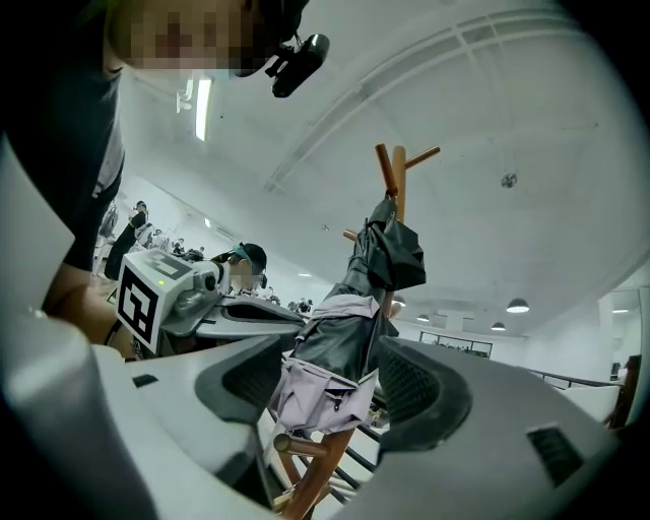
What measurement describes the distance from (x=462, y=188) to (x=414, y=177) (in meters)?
0.75

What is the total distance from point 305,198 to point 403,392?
348.2cm

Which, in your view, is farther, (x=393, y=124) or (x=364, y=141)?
(x=364, y=141)

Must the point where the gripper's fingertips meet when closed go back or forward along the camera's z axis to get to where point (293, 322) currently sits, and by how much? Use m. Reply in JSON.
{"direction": "forward", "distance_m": 0.043}

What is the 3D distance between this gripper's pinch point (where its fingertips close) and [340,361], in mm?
29

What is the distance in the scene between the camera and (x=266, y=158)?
2.37 m

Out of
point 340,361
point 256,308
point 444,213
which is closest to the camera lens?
point 340,361

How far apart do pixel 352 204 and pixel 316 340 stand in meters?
3.06

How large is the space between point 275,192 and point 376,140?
7.843 feet

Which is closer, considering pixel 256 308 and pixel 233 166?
pixel 256 308

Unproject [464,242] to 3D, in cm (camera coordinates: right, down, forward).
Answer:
(282.9, -36.0, 250.3)

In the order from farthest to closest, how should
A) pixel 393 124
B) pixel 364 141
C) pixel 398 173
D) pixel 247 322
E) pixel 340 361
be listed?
pixel 364 141 → pixel 393 124 → pixel 398 173 → pixel 247 322 → pixel 340 361

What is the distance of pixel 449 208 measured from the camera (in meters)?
2.08

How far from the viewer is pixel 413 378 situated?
0.182 feet

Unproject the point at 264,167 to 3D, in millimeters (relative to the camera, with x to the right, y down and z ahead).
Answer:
(-1186, -1781, 2563)

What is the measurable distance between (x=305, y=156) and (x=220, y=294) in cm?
264.9

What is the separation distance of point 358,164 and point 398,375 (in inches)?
100.25

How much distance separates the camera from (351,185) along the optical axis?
2.48 metres

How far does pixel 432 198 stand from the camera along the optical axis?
2.08 metres

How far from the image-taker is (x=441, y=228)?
2492 millimetres

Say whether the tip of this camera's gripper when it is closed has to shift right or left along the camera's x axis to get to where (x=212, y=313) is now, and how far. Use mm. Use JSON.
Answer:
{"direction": "left", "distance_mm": 106}

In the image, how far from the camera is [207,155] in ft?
7.51

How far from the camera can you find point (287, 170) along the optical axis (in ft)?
8.35

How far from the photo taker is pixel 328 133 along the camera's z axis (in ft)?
5.69

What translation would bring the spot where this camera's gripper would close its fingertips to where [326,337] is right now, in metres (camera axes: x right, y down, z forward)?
(0.007, 0.011, 0.010)

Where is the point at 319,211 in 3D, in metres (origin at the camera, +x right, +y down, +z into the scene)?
(-0.164, -1.125, 3.489)
